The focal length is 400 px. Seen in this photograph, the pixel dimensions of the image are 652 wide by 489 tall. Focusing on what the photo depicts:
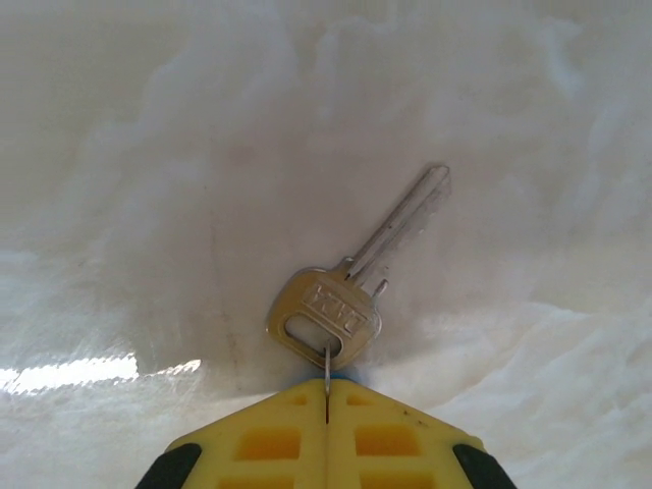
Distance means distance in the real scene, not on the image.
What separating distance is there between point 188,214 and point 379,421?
5.3 cm

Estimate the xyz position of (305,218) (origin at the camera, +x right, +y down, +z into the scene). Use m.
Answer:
(-0.004, -0.006, 0.086)

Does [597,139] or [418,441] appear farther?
[597,139]

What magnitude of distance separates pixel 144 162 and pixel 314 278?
0.04 m

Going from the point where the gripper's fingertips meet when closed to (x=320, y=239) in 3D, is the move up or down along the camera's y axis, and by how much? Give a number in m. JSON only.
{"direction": "up", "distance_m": 0.037}

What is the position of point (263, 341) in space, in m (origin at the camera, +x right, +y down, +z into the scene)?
(-0.015, 0.022, 0.093)

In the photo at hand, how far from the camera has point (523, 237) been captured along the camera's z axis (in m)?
0.10

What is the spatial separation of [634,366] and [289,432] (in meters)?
0.12

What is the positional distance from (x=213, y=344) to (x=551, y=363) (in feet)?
0.31

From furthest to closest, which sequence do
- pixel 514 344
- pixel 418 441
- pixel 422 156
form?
1. pixel 514 344
2. pixel 422 156
3. pixel 418 441

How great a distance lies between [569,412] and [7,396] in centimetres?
15.2

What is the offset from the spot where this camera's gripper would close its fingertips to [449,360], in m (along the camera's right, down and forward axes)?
(0.032, -0.005, 0.014)

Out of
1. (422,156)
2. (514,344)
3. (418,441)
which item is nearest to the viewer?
(418,441)

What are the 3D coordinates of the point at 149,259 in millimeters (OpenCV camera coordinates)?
(-36, 2, 81)

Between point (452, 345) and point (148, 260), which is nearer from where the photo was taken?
point (148, 260)

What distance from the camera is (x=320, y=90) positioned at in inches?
3.04

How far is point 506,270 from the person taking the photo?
0.332 ft

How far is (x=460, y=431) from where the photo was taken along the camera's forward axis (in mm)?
67

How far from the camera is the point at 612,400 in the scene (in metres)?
0.13

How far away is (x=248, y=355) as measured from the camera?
94mm

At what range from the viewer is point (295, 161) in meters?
0.08

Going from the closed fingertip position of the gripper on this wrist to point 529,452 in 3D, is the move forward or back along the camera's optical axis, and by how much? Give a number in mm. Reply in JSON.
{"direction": "forward", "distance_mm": 34}

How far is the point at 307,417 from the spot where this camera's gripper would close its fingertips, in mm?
22

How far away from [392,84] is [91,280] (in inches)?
2.86

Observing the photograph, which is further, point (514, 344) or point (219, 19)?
point (514, 344)

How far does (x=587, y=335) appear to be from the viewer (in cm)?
11.5

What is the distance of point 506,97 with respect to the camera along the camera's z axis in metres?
0.09
